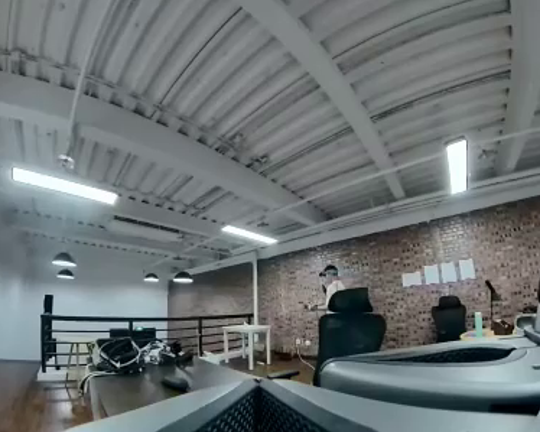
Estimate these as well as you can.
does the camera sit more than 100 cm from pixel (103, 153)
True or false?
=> True
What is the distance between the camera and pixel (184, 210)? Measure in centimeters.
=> About 399 cm
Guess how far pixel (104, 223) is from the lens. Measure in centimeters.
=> About 411 cm
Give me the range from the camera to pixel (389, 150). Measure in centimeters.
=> About 266 cm
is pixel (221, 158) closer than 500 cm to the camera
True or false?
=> True
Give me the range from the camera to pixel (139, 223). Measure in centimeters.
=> About 376 cm
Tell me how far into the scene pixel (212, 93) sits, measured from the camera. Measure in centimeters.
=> About 189 cm
